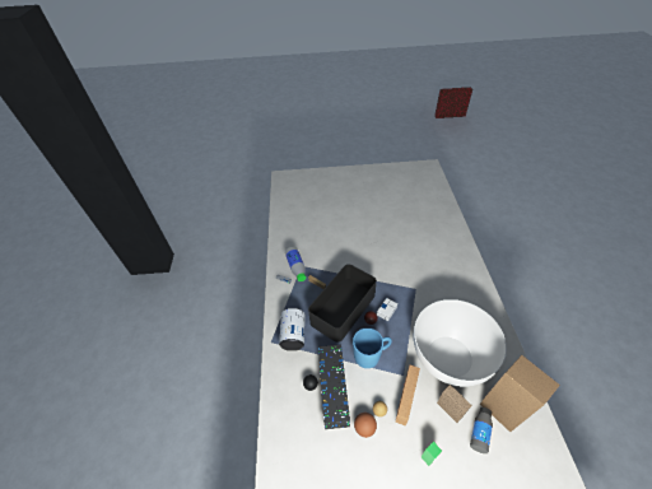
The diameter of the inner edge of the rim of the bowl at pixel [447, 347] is 235 millimetres.
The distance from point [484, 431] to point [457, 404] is 96 millimetres.
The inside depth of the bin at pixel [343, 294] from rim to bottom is 79 millimetres.
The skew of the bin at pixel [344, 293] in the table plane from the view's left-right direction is 54 deg.
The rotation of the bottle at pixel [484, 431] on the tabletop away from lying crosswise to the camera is 65 deg.
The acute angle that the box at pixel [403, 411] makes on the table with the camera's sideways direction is 69 deg.
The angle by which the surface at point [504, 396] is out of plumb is 0 deg.
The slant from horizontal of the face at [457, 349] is 1 deg.
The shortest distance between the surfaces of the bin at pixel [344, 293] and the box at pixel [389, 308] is 41 millimetres.
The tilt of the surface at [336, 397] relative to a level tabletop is 0 deg.
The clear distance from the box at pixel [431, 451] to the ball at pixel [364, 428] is 121 millimetres.
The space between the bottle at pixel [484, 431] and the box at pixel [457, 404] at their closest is 25 millimetres.
